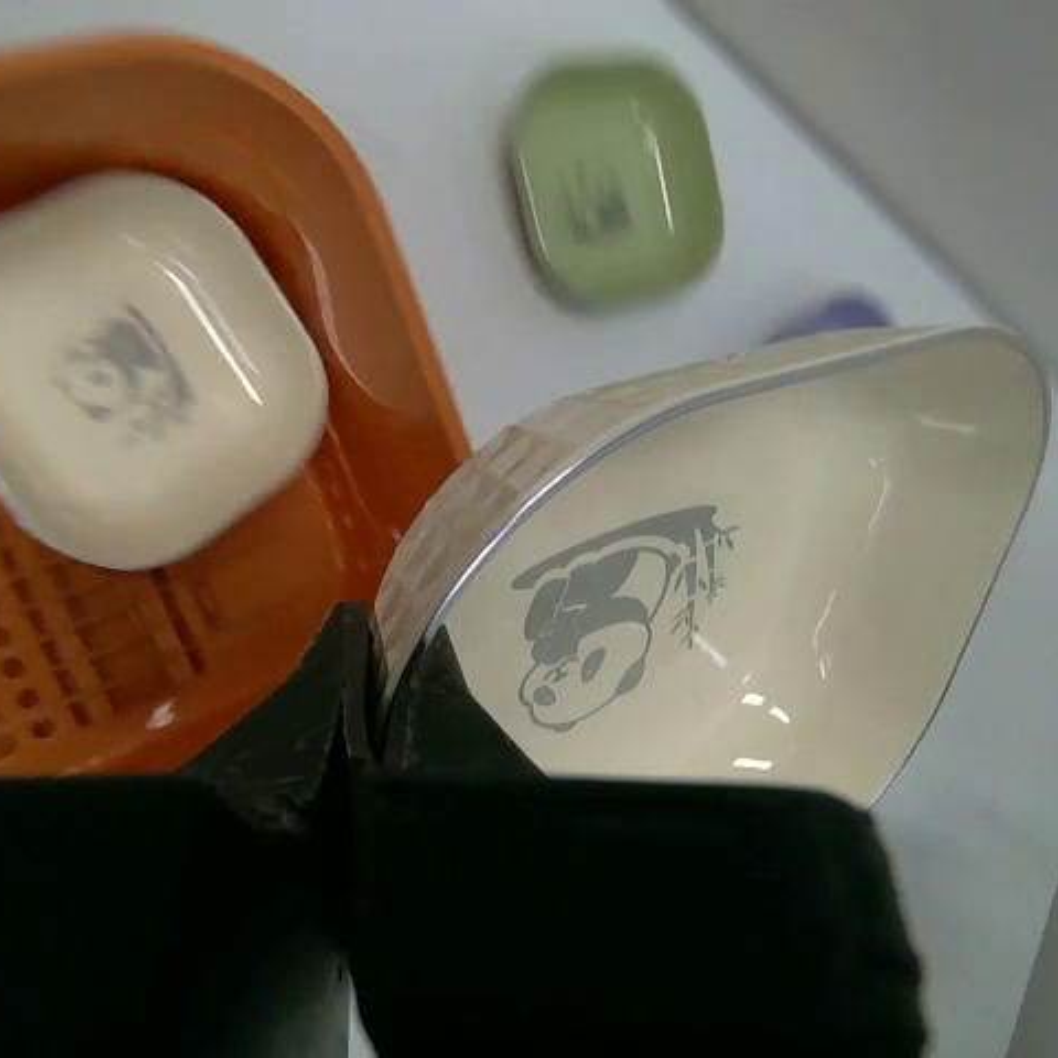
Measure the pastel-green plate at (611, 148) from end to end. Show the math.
Physical span ≈ 14.4 cm
Opposite edges: (592, 62), (639, 298)
Apparent span = √((639 - 592)² + (298 - 62)²) = 241 px
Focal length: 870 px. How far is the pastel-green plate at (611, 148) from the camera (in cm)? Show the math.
Distance from the camera = focal length · physical span / apparent span = 870 · 14.4 / 241 = 52.0 cm
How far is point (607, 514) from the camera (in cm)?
16.5
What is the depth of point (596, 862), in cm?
3.2
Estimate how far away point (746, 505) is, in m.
0.18
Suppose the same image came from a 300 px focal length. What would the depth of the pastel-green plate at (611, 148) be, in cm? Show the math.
Distance from the camera = focal length · physical span / apparent span = 300 · 14.4 / 241 = 17.9 cm
